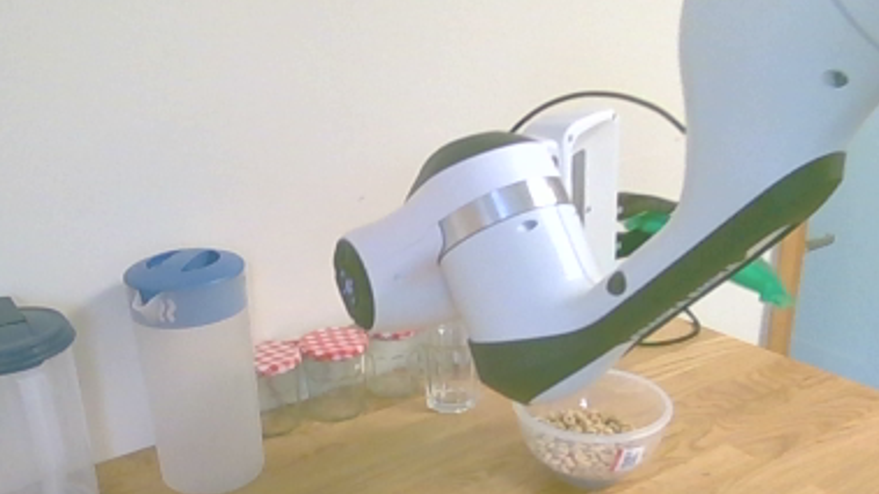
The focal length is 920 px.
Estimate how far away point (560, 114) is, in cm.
73.4
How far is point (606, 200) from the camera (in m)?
0.75
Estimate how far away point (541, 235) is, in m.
0.57
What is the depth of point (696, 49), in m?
0.44
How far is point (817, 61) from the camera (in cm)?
40.3
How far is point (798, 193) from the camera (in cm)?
44.2
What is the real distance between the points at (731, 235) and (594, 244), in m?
0.30
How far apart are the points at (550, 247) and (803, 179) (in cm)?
16.2
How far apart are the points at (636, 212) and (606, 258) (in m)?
0.05
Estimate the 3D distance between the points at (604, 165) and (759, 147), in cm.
30.9
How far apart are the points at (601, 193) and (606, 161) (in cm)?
2.6
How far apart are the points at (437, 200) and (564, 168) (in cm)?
15.6
